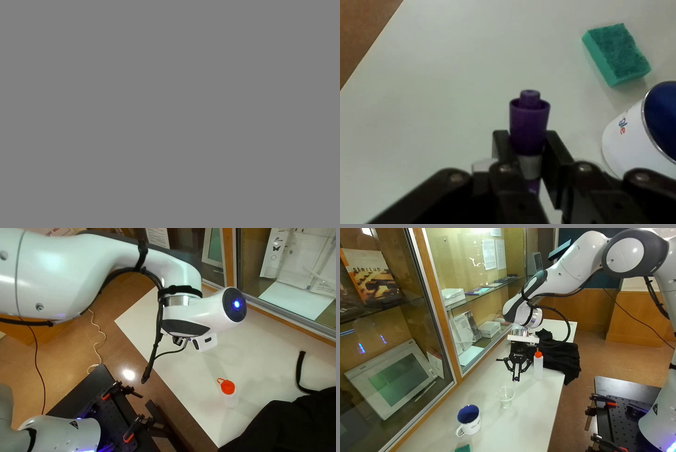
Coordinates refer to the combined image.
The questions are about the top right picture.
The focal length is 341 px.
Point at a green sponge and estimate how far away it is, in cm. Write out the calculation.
Pixel: (616, 55)
Edge pixels: (600, 27), (632, 80)
Span in the image = √((632 − 600)² + (80 − 27)²) = 62 px
Physical span ≈ 8.8 cm
Distance from the camera = focal length × physical span / span in the image = 341 × 8.8 / 62 = 48.4 cm
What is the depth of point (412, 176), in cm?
36.3
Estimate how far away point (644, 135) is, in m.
0.34
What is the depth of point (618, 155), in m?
0.39
